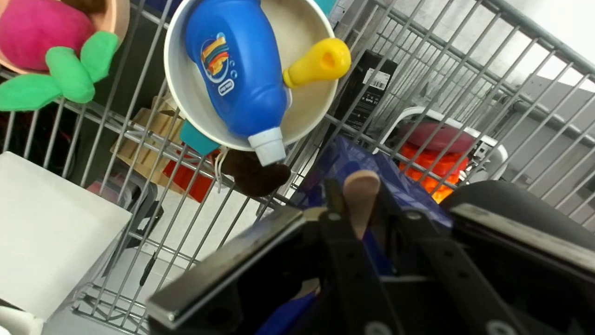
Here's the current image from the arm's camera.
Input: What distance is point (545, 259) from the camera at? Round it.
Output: I'd say 10 centimeters.
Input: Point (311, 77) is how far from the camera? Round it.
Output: That's 24 centimeters.
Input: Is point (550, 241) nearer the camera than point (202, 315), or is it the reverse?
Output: That's point (202, 315).
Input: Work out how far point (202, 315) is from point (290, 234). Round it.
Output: 4 centimeters
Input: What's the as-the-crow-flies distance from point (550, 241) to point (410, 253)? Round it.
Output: Approximately 4 centimeters.
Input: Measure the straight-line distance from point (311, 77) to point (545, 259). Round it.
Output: The distance is about 18 centimeters.
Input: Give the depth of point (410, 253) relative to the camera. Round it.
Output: 11 centimeters, roughly.
